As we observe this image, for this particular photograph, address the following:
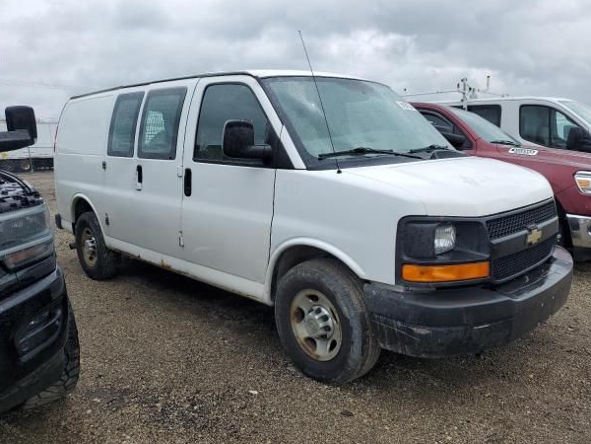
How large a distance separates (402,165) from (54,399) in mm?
2400

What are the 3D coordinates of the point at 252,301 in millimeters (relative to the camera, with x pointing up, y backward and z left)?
(-739, -4994, 399)

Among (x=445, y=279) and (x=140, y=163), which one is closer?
(x=445, y=279)

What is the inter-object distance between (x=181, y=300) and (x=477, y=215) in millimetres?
3049

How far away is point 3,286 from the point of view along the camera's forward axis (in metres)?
2.19

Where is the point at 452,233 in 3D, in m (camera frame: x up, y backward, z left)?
(-0.06, -2.86, -0.84)

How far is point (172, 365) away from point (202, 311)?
108 centimetres

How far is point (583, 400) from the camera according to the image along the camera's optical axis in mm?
3139

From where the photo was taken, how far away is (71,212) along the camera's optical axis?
6027mm

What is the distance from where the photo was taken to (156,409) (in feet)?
10.1

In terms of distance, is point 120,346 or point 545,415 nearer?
point 545,415

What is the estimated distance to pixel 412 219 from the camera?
2.79m

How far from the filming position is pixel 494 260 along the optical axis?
292 centimetres

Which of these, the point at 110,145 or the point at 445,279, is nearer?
the point at 445,279

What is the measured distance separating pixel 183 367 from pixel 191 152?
63.0 inches

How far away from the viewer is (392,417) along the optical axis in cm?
297

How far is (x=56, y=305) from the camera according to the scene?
8.11 ft

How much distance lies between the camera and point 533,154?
5948 mm

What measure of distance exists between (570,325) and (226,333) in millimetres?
2761

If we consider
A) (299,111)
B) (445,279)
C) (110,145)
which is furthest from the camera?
(110,145)

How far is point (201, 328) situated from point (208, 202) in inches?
41.5

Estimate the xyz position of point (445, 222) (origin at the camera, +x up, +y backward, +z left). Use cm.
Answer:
(0, -281, -79)

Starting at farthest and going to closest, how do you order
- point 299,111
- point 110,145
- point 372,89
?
point 110,145 > point 372,89 > point 299,111
